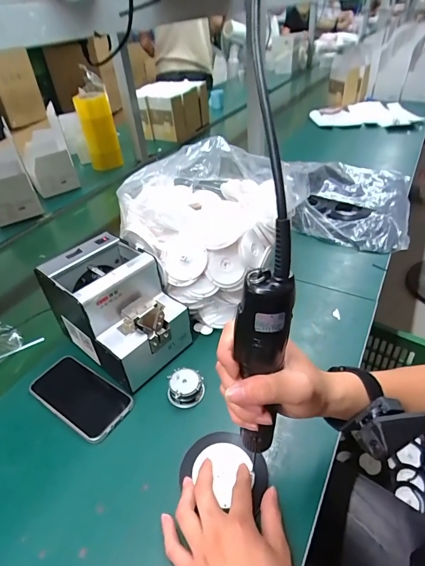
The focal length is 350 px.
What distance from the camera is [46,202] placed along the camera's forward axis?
105.5 centimetres

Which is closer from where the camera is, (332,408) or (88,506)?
(332,408)

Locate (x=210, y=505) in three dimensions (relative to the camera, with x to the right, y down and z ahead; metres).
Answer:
(-0.002, 0.217, 0.342)

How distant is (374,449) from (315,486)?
12.3 centimetres

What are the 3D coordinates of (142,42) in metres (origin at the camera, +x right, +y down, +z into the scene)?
(-0.427, -1.466, 2.138)

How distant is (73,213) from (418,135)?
134.7 centimetres

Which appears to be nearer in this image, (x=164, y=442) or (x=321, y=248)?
(x=164, y=442)

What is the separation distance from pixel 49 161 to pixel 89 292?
73.0cm

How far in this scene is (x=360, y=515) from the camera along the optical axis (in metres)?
0.508

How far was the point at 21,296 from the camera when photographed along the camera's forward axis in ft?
3.242

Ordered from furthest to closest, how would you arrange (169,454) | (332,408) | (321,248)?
(321,248), (169,454), (332,408)

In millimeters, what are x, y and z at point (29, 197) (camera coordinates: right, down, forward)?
(-491, -230, 944)

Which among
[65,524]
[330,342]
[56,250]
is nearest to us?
[65,524]

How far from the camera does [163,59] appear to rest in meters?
2.138

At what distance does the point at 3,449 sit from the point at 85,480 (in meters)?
0.125

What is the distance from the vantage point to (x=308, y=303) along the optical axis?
2.021 ft

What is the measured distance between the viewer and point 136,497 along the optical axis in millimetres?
394

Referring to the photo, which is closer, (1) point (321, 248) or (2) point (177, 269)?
(2) point (177, 269)

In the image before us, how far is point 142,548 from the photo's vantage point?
35.6cm

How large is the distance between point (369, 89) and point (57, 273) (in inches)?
83.03

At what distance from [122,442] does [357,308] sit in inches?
16.86

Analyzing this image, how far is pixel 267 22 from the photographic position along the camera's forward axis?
208.4 centimetres

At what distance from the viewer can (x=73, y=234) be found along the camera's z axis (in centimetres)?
102.2
